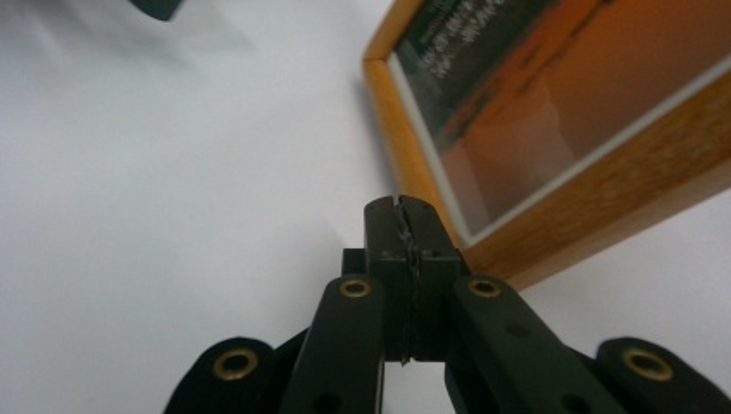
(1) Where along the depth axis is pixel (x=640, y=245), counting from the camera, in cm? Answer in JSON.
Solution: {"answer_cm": 14.3}
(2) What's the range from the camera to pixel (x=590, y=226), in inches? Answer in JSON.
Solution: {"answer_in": 3.4}
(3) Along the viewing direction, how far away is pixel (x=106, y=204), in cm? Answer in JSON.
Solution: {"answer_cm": 13.7}
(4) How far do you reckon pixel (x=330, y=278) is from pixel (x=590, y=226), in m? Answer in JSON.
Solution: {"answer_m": 0.079}
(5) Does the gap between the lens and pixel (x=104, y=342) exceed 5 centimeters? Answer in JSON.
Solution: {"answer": true}
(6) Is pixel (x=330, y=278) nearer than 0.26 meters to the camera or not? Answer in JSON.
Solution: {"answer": true}
